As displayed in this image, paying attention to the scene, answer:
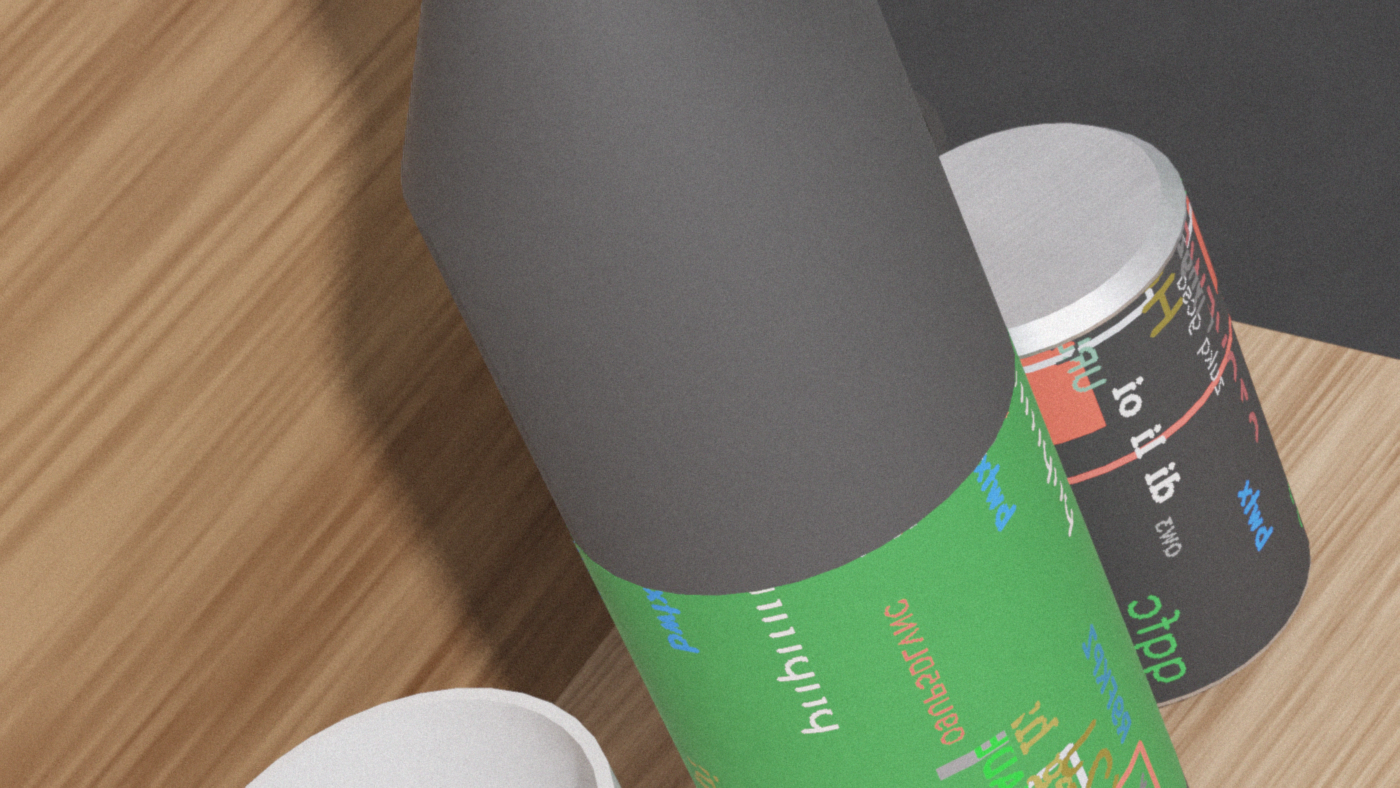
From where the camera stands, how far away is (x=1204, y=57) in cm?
266.9

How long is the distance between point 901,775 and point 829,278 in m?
0.109

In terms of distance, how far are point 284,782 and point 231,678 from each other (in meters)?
0.056

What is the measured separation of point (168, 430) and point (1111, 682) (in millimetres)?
206

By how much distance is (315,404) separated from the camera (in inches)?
35.96

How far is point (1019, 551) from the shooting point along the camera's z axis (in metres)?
0.771

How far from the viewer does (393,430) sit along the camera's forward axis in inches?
36.76

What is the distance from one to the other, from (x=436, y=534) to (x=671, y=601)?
19.6cm

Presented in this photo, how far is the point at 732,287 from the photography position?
0.711 metres

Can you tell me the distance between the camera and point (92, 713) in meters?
0.877

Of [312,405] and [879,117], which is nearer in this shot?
[879,117]

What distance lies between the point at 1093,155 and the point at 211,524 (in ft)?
0.651

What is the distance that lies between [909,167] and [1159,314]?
146 mm

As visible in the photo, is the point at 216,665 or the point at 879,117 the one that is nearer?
the point at 879,117

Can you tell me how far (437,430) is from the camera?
94.5 cm

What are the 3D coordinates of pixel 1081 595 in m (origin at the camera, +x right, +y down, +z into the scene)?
(0.070, 0.037, 0.792)

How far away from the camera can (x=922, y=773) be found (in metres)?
0.780

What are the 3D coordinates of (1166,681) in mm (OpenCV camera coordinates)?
(99, 61, 911)

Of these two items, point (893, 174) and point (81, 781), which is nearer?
point (893, 174)

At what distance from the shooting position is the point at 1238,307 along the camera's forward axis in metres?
2.477

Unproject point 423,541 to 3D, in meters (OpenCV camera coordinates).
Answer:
(-0.061, 0.032, 0.947)
